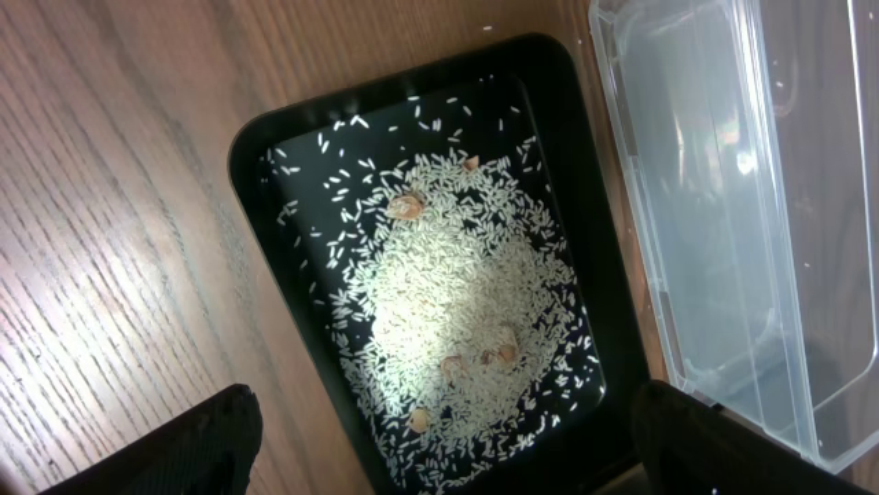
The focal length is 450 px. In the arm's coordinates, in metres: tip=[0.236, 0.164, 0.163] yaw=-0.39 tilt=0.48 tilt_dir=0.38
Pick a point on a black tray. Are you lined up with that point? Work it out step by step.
Black tray: at (581, 453)
Going straight down, the gripper lands at: (337, 268)
Offset right in the image ≈ 0.170 m
Offset up in the image ≈ -0.143 m
Image right, in the arm's axes = (cos(yaw), sin(yaw)) = (cos(-0.39), sin(-0.39)) = (0.925, -0.380)
Image up, in the arm's axes = (-sin(yaw), cos(yaw)) = (0.380, 0.925)
Move = offset right × image right + offset up × image up = 0.170 × (0.925, -0.380) + (-0.143) × (0.380, 0.925) = (0.103, -0.197) m
Target = tip + move = (0.236, 0.164) + (0.103, -0.197) = (0.339, -0.033) m
Length of the move = √(0.103² + (-0.197)²) = 0.222 m
Lined up (within 0.02 m)? 0.222 ≥ 0.02, so no
